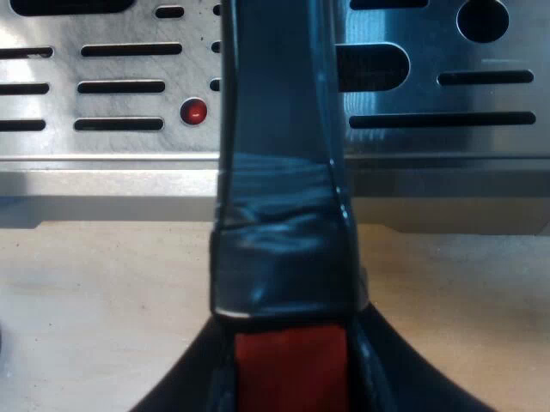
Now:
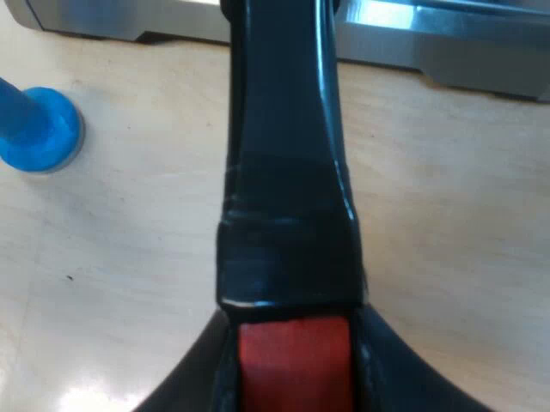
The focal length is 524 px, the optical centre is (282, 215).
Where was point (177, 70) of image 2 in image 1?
[98, 245]
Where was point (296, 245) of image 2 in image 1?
moved
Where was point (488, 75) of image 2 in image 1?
[469, 225]
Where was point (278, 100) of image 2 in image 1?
moved
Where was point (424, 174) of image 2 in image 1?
[410, 339]
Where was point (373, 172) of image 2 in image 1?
hidden
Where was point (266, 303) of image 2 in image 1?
moved
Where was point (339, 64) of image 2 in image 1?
hidden
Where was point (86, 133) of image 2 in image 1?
[2, 340]
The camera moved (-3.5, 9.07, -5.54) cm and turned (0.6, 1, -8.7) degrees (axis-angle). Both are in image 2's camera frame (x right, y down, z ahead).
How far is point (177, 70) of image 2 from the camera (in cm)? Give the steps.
Same point in image 1: (98, 245)
Lens distortion: small
With the camera's turn undone = (98, 245) rotated by (-0.6, -1, 8.7) degrees = (85, 222)
Parallax in y = 222 - 70 = 152 px
Pixels from centre = 222 - 215 = 7 px
Depth = (focal length * move down - pixels from centre * move ahead) / parallax = (524 * 9.07 - 7 * (-5.54)) / 152 = (4752.68 - (-38.78)) / 152 = 4791.46 / 152 = 31.5 cm
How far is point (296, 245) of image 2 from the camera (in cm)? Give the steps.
Same point in image 1: it moved, so can't triangulate
Estimated depth ~ 9.0 cm
